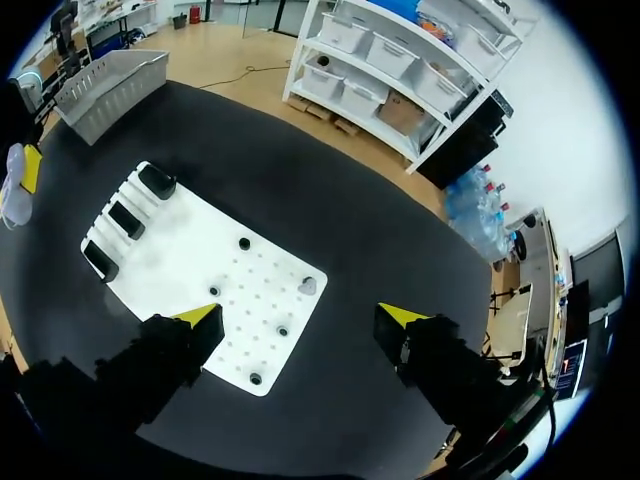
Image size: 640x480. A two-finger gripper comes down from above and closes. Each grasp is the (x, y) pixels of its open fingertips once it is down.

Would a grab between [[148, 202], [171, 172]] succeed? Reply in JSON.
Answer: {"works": true}

